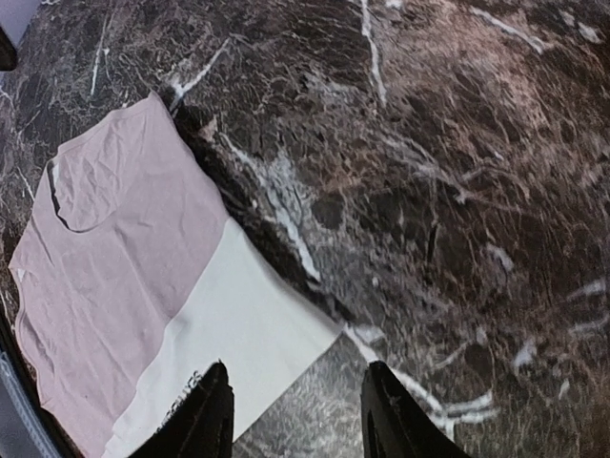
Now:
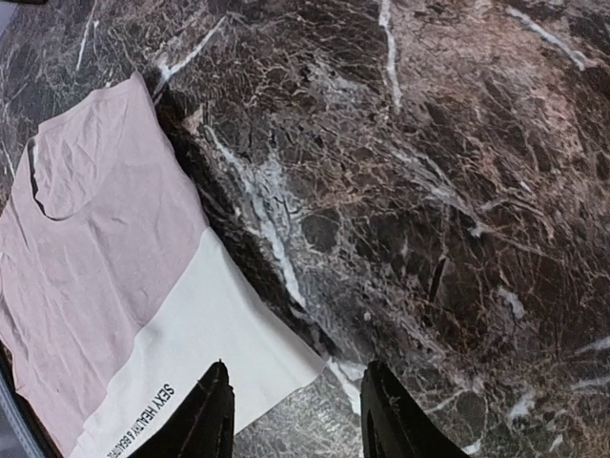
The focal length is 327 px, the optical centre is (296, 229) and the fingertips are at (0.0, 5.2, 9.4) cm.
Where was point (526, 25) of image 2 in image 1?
[487, 20]
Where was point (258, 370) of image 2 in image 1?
[282, 344]
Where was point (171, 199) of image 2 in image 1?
[194, 199]
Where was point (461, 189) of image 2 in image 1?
[444, 164]
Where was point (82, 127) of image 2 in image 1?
[102, 145]
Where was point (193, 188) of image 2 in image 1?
[214, 186]
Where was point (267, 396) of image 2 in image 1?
[291, 368]
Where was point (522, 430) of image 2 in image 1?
[529, 377]
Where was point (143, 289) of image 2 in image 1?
[171, 284]
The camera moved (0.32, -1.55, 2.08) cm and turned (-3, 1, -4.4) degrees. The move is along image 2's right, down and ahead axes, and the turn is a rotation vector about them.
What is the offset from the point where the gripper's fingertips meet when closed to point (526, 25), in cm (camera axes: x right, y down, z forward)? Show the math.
Same point in image 1: (487, 20)
Lens distortion: too large to triangulate
Estimated depth ~ 9.6 cm
Right of the camera ~ 9.8 cm
Down from the camera ~ -8.7 cm
Offset = (right, down, depth) - fingertips = (9.8, -8.7, 9.6) - (0.0, 5.2, 9.4) = (9.8, -13.9, 0.2) cm
Would the fingertips close on that exact spot? no
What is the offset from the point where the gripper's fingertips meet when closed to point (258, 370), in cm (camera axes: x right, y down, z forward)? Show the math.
Same point in image 1: (282, 344)
Lens distortion: too large to triangulate
Estimated depth ~ 13.8 cm
Right of the camera ~ -1.7 cm
Down from the camera ~ 6.4 cm
Offset = (right, down, depth) - fingertips = (-1.7, 6.4, 13.8) - (0.0, 5.2, 9.4) = (-1.7, 1.2, 4.4) cm
Would the fingertips close on that exact spot? no
